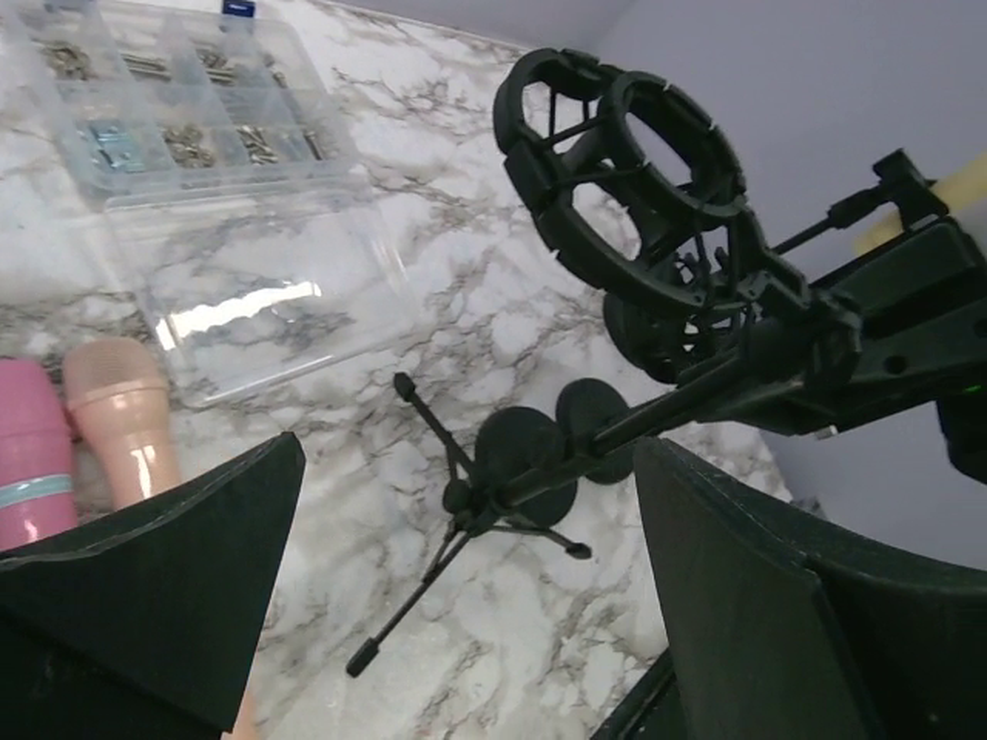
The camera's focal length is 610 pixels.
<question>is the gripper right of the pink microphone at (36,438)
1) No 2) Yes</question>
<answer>2</answer>
